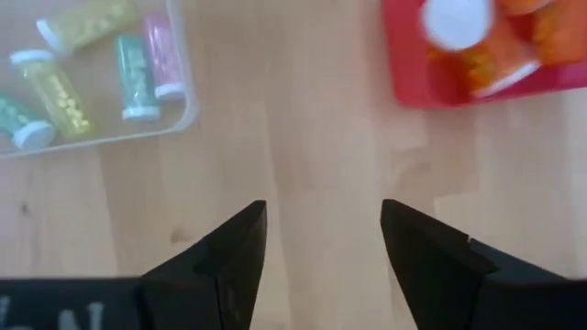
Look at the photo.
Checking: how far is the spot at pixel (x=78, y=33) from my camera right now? roughly 21.6 cm
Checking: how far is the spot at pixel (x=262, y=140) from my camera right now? roughly 25.1 cm
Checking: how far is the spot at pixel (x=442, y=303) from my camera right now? roughly 7.0 cm
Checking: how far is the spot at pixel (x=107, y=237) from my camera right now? roughly 24.4 cm
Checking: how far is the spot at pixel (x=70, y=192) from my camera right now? roughly 23.8 cm
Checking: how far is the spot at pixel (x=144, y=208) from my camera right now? roughly 24.5 cm
